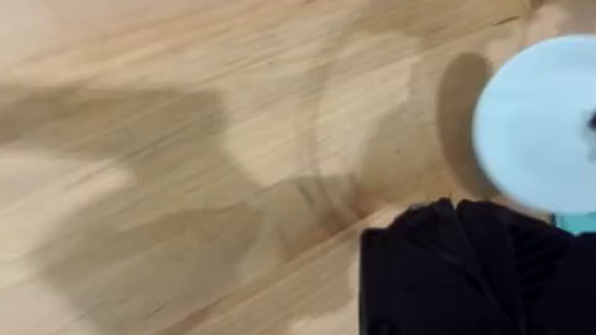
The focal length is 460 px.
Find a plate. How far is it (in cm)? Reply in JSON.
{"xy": [564, 167], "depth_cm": 29.6}
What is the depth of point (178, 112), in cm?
25.6
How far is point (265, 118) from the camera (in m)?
0.280
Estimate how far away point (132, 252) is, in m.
0.248
